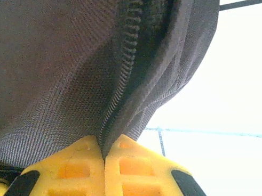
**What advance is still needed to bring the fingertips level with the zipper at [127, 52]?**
0.7 cm

